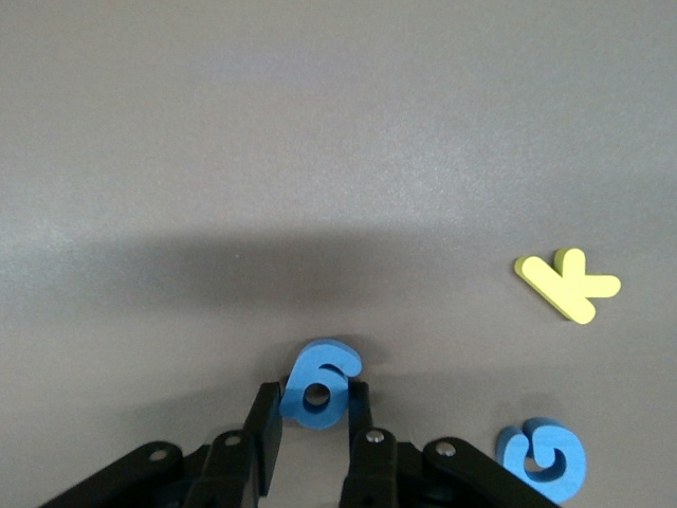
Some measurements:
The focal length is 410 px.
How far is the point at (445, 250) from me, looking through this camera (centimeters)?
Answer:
15.6 cm
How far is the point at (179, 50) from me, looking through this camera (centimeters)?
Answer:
15.3 cm
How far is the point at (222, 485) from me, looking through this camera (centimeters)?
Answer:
9.0 cm
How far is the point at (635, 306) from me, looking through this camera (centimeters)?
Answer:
15.6 cm
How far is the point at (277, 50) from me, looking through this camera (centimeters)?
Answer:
15.2 cm
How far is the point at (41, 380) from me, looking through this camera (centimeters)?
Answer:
16.0 cm
